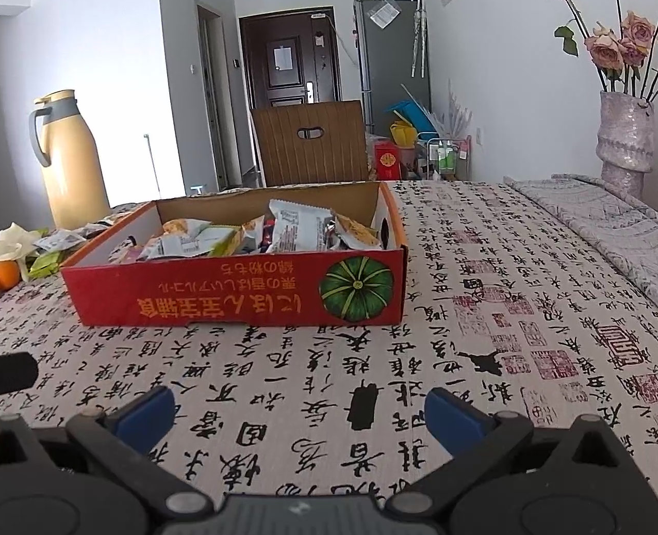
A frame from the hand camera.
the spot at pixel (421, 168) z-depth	223.4 centimeters.
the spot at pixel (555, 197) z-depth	63.5 centimeters.
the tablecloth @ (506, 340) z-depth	29.1 centimeters.
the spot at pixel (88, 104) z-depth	251.1 centimeters.
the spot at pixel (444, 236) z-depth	50.4 centimeters.
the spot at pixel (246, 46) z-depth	427.9 centimeters.
